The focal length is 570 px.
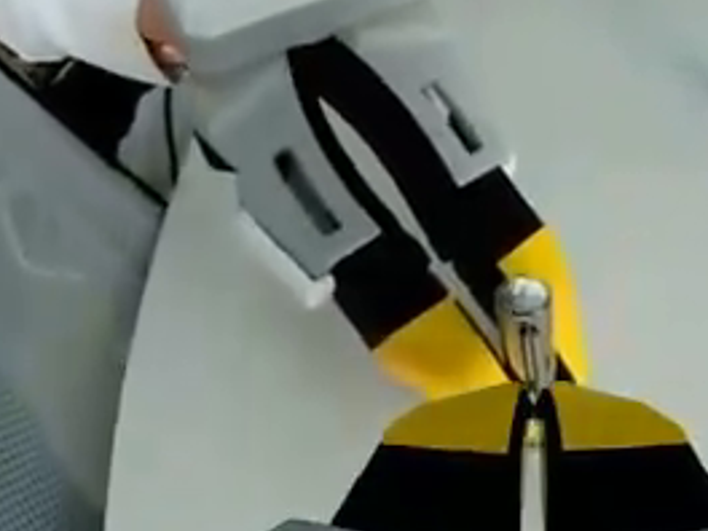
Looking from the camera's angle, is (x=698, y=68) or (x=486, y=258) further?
(x=698, y=68)

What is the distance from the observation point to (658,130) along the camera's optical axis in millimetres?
246

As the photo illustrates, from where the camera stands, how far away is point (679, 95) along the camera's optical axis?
260 millimetres

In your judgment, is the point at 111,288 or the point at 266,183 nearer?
the point at 266,183

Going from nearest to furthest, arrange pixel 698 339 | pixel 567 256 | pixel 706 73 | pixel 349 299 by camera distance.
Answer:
pixel 349 299, pixel 698 339, pixel 567 256, pixel 706 73

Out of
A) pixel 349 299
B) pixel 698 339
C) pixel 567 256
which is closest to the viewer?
pixel 349 299

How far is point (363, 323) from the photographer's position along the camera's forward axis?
0.464 ft

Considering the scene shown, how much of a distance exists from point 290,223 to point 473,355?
55mm

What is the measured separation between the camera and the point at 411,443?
9.4 cm

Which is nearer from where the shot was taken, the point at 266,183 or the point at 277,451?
the point at 266,183

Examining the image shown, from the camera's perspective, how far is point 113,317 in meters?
0.27

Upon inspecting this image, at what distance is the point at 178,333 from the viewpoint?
0.792 feet

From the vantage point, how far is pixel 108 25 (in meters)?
0.19

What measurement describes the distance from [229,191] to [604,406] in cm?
24.6

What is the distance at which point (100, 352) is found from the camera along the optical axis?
0.25m

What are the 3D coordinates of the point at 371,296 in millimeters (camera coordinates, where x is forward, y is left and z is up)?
(141, -4, -8)

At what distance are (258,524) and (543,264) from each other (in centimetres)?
12.2

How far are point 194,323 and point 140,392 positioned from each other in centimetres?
4.0

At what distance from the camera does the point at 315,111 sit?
0.16m

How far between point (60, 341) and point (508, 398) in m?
0.21

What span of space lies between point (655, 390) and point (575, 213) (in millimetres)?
90

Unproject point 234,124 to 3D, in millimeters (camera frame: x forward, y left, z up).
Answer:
(146, 32, 35)

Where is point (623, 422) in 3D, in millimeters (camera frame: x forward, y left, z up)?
(93, -46, -30)
